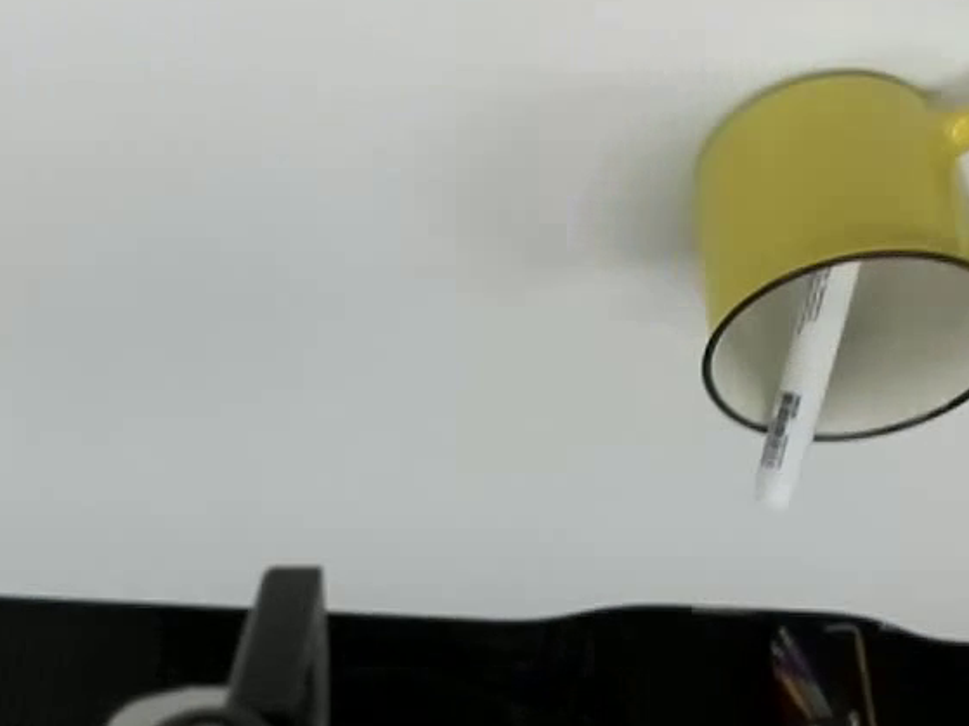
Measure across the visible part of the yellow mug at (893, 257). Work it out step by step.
Real size ≈ 11.5 cm
Endpoints: (893, 78), (893, 430)
Apparent size = 430 - 78 = 352 px
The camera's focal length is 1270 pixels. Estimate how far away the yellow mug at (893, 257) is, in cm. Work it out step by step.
Distance = focal length × real size / apparent size = 1270 × 11.5 / 352 = 41.5 cm
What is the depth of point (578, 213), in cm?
46.8
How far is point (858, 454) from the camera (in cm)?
60.3
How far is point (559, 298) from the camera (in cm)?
50.8
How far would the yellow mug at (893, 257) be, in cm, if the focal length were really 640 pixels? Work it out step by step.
Distance = focal length × real size / apparent size = 640 × 11.5 / 352 = 20.9 cm
